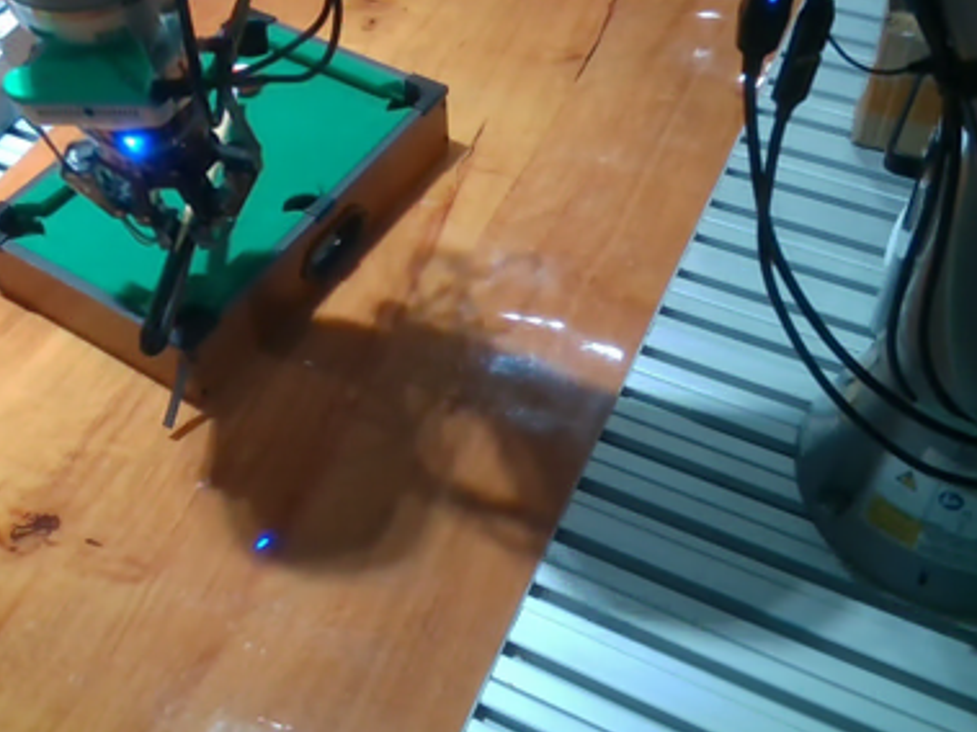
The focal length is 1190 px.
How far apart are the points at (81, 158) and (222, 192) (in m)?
0.100
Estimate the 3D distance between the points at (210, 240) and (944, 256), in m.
0.501
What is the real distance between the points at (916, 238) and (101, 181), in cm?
53.5
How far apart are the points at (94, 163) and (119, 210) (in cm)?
4.4
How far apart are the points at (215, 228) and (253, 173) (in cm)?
8.4
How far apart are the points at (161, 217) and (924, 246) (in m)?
0.515
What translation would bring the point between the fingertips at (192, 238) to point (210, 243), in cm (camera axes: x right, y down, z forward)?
1.6, 0.4, -1.3
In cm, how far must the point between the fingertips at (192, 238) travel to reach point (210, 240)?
2.3
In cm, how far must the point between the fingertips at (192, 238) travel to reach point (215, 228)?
3.3
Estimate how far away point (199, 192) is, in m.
0.829
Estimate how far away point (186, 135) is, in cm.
75.6
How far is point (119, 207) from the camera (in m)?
0.841
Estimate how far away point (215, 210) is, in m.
0.850
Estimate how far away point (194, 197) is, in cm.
82.0
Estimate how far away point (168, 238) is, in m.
0.879
